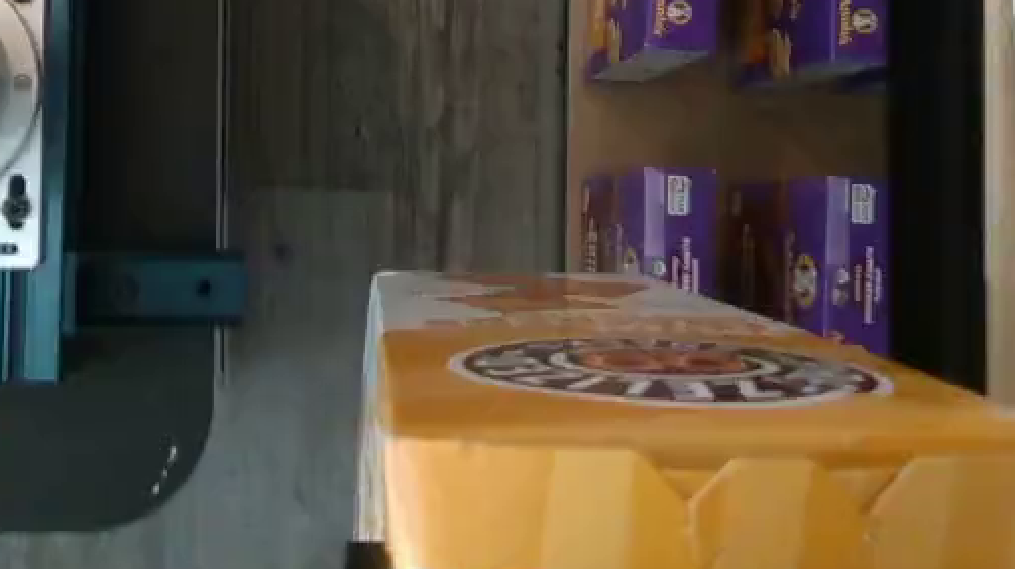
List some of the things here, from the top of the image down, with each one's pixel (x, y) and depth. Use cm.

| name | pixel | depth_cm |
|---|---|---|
| purple cardboard box | [664, 229] | 78.0 |
| purple cardboard box | [836, 243] | 78.0 |

